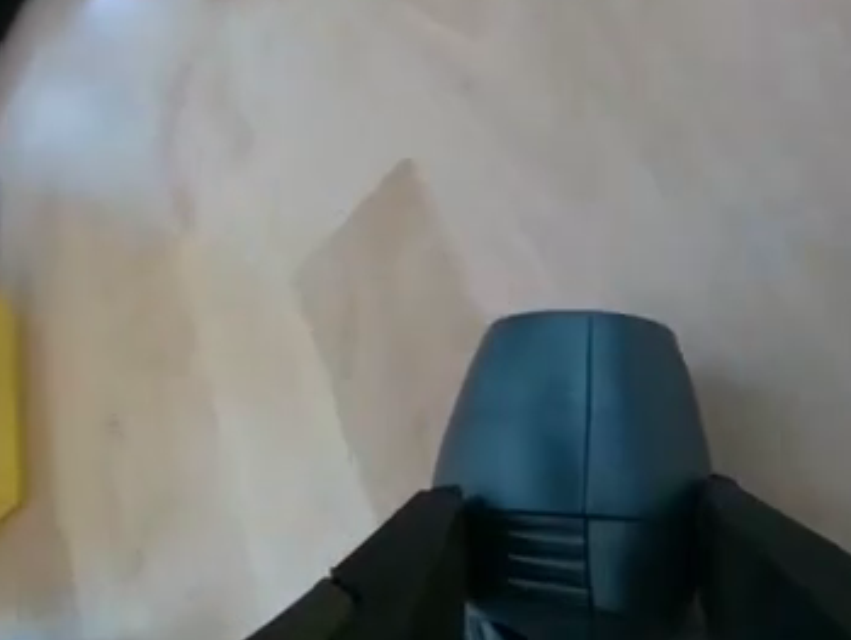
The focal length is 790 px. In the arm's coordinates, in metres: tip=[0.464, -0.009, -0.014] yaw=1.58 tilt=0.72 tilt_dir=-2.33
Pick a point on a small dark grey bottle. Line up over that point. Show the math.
Small dark grey bottle: pixel (579, 473)
Spot straight below the gripper: (587, 508)
Error right in the image ≈ 0.008 m
Error up in the image ≈ 0.004 m
Image right, in the arm's axes = (cos(yaw), sin(yaw)) = (cos(1.58), sin(1.58)) = (-0.009, 1.000)
Image up, in the arm's axes = (-sin(yaw), cos(yaw)) = (-1.000, -0.009)
Move = error right · image right + error up · image up = 0.008 · (-0.009, 1.000) + 0.004 · (-1.000, -0.009) = (-0.004, 0.008) m
New position = tip + move = (0.464, -0.009) + (-0.004, 0.008) = (0.460, -0.001) m
Length of the move = √((-0.004)² + 0.008²) = 0.009 m
Already lined up (within 0.02 m)? 0.009 < 0.02, so yes
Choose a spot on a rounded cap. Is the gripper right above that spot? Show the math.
Rounded cap: pixel (579, 388)
Spot straight below the gripper: (587, 508)
Error right in the image ≈ 0.007 m
Error up in the image ≈ 0.015 m
Image right, in the arm's axes = (cos(yaw), sin(yaw)) = (cos(1.58), sin(1.58)) = (-0.009, 1.000)
Image up, in the arm's axes = (-sin(yaw), cos(yaw)) = (-1.000, -0.009)
Move = error right · image right + error up · image up = 0.007 · (-0.009, 1.000) + 0.015 · (-1.000, -0.009) = (-0.015, 0.007) m
New position = tip + move = (0.464, -0.009) + (-0.015, 0.007) = (0.449, -0.002) m
Length of the move = √((-0.015)² + 0.007²) = 0.017 m
Lined up (within 0.02 m)? 0.017 < 0.02, so yes
